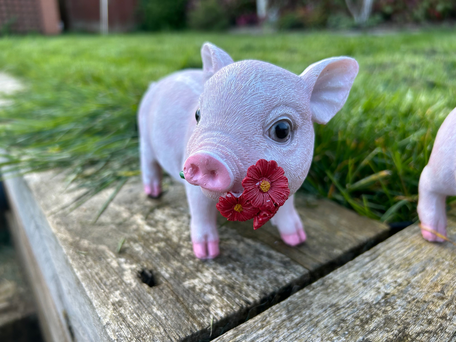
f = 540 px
Query: How much distance separates the camera from the pink pig figurine at (236, 132) in inches? Format: JSON
Result: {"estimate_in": 12.2}
